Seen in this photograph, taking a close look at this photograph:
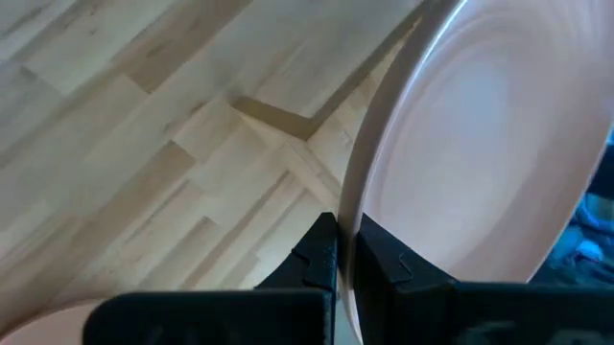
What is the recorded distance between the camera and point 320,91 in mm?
411

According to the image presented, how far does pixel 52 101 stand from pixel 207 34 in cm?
15.2

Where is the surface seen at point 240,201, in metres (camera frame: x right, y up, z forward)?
(-0.093, -0.037, 0.399)

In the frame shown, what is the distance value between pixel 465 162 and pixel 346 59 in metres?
0.31

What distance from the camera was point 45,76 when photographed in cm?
26.1

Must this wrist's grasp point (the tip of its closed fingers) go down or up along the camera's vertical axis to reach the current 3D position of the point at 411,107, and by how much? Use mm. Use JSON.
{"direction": "up", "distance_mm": 42}

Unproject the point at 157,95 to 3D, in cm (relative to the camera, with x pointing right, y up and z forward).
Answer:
(-15.6, 7.8, 31.0)

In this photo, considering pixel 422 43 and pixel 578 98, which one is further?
pixel 578 98

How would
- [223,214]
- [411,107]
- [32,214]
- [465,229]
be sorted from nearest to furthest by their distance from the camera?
[411,107] < [465,229] < [32,214] < [223,214]

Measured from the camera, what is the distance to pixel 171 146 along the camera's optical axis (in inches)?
13.09

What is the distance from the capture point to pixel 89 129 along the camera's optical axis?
28.9 centimetres

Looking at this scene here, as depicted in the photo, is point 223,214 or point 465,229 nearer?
point 465,229

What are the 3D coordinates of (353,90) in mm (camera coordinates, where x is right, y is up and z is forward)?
(30, 60, 228)

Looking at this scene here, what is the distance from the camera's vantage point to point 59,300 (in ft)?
1.06

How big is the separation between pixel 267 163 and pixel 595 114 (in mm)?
316

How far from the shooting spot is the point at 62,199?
0.967 feet

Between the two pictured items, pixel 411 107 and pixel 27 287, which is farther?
pixel 27 287

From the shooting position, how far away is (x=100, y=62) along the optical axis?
0.28 m

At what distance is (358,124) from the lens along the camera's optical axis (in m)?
0.24

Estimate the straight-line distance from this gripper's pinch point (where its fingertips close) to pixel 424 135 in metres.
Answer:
0.05

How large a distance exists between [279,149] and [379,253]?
336 millimetres

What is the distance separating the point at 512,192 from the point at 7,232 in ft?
1.34

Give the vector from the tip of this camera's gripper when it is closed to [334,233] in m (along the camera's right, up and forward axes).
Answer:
(-0.005, 0.001, -0.022)

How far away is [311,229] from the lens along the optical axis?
89 mm

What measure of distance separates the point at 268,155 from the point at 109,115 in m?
0.17

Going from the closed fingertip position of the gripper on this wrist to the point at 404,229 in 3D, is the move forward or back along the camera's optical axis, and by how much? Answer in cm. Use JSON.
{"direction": "forward", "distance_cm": 2.8}

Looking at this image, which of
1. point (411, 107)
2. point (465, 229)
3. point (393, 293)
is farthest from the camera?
point (465, 229)
